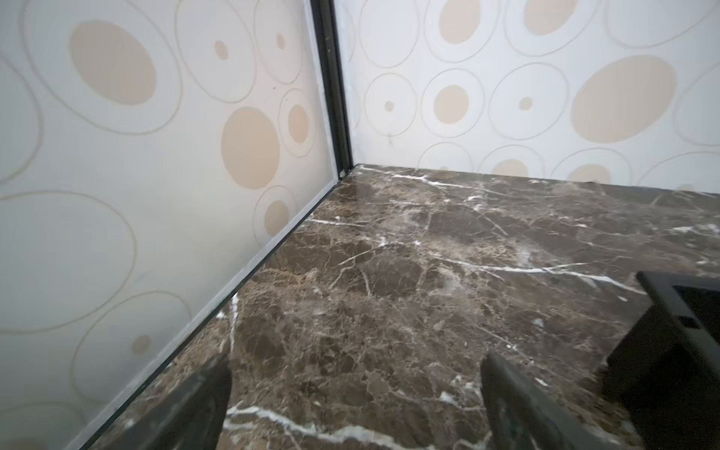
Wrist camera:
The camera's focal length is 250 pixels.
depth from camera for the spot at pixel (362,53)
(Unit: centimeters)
About 45.3 centimeters.
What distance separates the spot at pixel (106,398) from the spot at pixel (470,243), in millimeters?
404 millimeters or so.
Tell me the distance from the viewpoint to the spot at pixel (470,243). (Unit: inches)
I'd say 11.9 inches.
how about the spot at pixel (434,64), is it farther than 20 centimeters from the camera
yes
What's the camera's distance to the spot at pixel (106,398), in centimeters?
The depth is 24.1 centimeters.
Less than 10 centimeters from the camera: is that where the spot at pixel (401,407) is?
no
